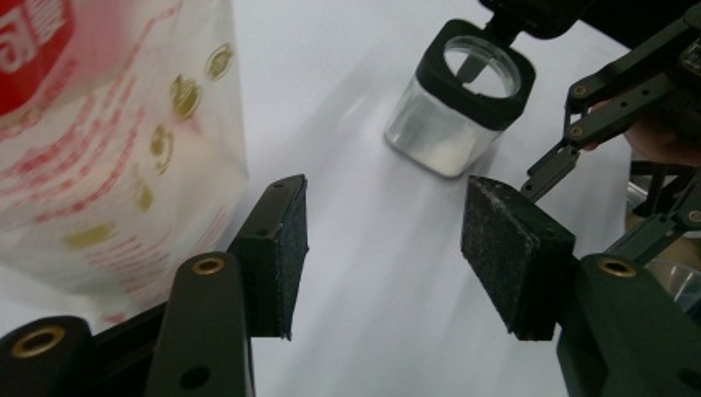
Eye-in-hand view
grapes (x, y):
No grapes visible
camera range to the spot at column 544, row 86:
15.1 in
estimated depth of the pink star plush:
No pink star plush visible
bag visible:
Yes
closer one (the spot at column 197, row 305, the spot at column 399, row 60):
The spot at column 197, row 305
